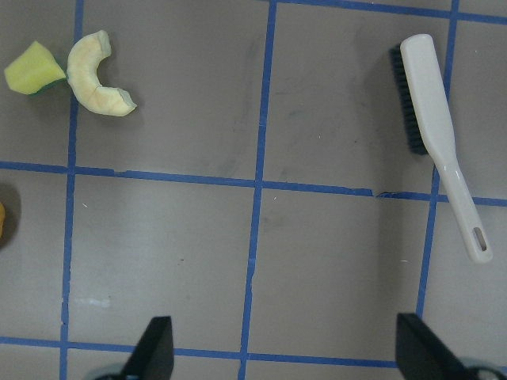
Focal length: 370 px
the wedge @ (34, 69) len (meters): 0.067
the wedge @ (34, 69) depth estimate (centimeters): 43.8
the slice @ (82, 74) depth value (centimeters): 44.4
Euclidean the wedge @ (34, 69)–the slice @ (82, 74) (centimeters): 5.6
